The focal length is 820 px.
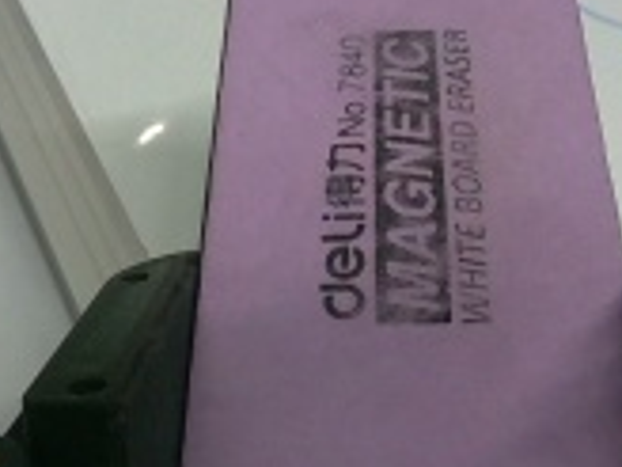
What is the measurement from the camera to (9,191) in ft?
0.603

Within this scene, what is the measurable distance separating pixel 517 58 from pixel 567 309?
0.114 feet

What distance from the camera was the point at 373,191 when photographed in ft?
0.309

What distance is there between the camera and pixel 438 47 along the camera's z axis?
10.5cm

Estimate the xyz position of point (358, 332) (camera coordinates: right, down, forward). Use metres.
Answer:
(0.005, 0.010, 0.086)

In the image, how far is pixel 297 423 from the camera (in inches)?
3.20

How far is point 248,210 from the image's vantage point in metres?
0.094

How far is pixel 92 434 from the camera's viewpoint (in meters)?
0.065

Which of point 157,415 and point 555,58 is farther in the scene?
point 555,58

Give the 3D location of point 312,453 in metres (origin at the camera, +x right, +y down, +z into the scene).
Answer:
(0.000, 0.022, 0.080)

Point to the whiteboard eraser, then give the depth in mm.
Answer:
(430,279), 88 mm

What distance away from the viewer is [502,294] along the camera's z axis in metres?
0.087

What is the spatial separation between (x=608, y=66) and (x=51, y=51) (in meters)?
0.146

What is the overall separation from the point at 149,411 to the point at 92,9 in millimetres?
159

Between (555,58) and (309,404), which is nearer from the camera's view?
(309,404)

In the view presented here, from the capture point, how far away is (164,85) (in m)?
0.197

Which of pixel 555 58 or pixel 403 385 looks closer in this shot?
pixel 403 385
